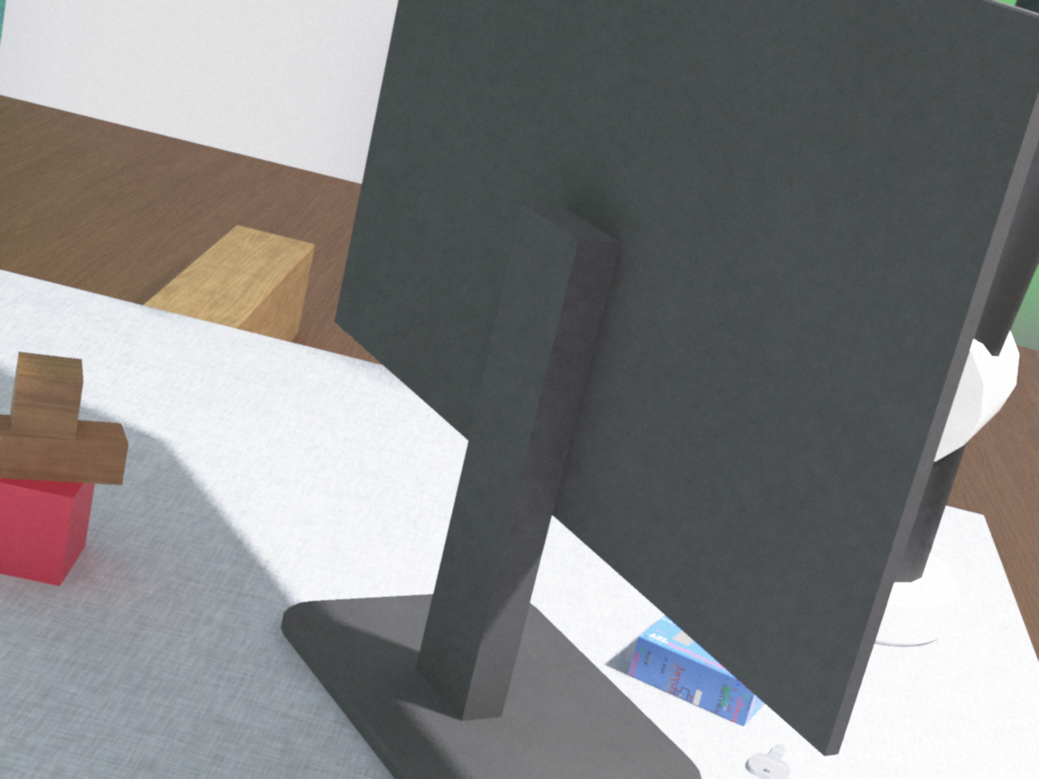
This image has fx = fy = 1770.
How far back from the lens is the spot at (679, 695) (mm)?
1042 millimetres

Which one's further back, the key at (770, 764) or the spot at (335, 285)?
the spot at (335, 285)

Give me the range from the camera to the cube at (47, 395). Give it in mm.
981 millimetres

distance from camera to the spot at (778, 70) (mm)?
773 millimetres

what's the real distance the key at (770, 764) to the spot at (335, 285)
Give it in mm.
3385 millimetres

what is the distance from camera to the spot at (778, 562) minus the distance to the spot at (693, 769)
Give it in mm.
-181 millimetres

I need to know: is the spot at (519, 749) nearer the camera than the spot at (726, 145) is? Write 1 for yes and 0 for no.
0

